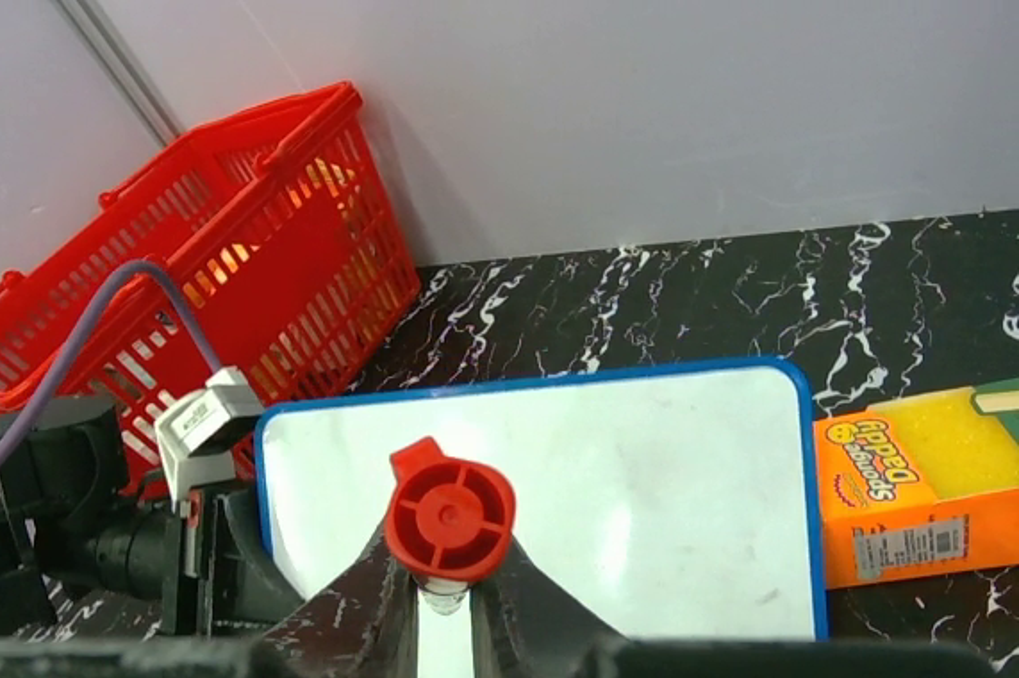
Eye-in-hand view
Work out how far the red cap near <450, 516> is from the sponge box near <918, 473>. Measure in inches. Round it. roughly 13 in
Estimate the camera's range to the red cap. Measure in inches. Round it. roughly 4 in
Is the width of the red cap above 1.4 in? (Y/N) N
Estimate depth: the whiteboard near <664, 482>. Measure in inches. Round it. roughly 13 in
